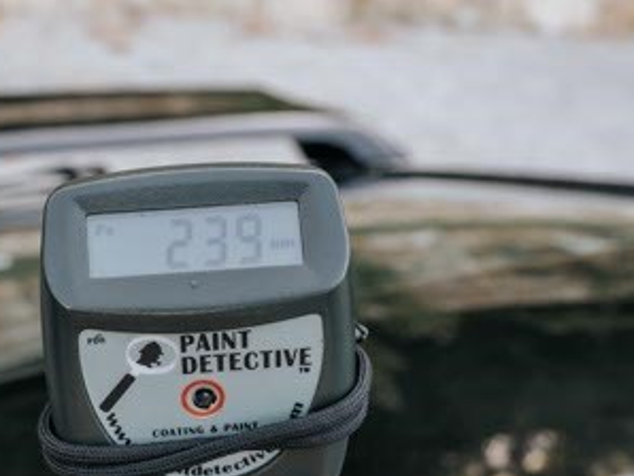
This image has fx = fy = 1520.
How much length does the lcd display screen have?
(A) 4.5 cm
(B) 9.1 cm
(A) 4.5 cm
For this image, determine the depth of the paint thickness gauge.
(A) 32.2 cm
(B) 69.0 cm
(A) 32.2 cm
